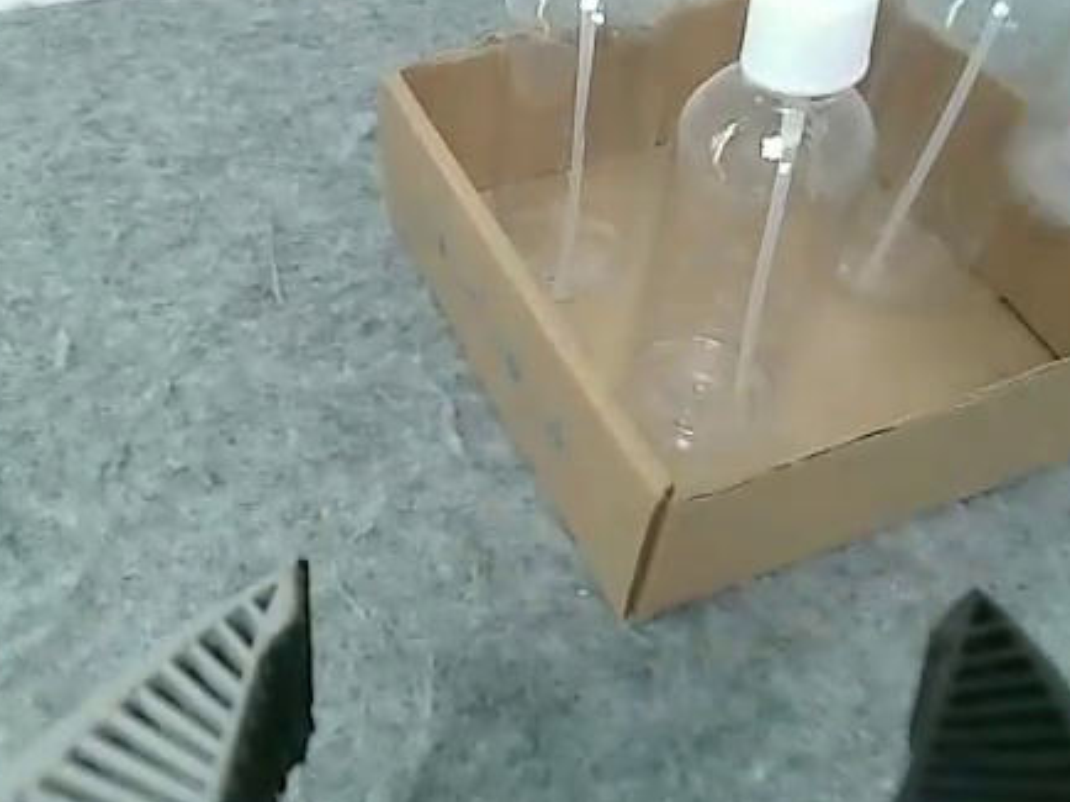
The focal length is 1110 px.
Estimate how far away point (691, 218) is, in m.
0.231
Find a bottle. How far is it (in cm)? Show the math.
Location: (772, 156)
Edge pixels: (678, 127), (871, 167)
Apparent span = √((871 − 678)² + (167 − 127)²) = 197 px
Real span ≈ 3.9 cm
Depth = focal length × real span ÷ apparent span = 1110 × 3.9 ÷ 197 = 22.0 cm
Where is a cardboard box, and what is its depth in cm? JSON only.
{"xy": [856, 470], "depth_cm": 23.2}
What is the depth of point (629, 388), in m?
0.293
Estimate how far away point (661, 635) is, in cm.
24.8
